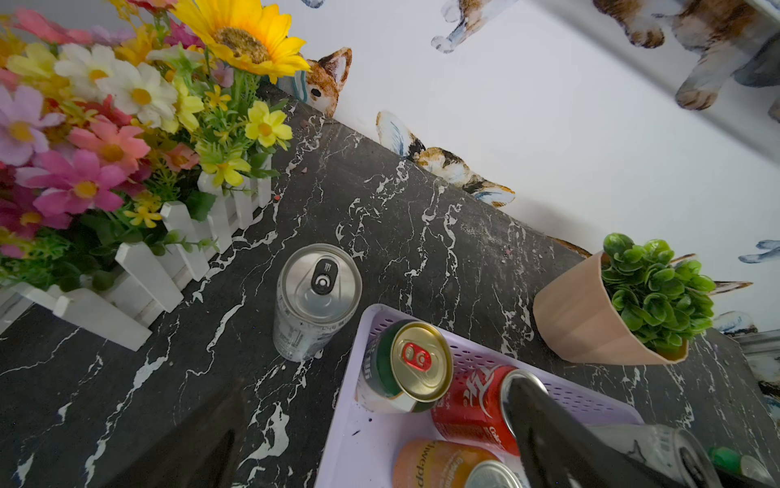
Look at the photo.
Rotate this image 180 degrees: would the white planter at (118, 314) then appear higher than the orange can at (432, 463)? no
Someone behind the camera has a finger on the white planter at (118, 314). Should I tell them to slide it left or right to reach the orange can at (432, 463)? right
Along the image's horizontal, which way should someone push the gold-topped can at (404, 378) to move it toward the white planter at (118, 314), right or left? left
